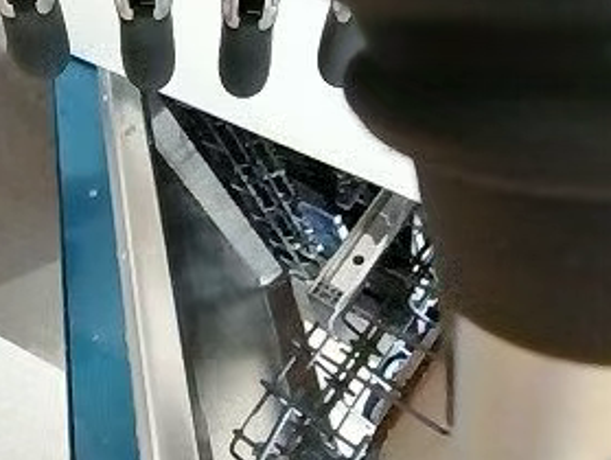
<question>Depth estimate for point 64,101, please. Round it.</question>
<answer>56 centimetres</answer>
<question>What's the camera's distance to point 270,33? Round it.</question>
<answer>16 centimetres</answer>
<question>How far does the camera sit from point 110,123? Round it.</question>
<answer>54 centimetres</answer>
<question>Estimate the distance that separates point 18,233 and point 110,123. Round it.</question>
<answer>37 centimetres</answer>
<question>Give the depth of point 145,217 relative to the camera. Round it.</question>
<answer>49 centimetres</answer>
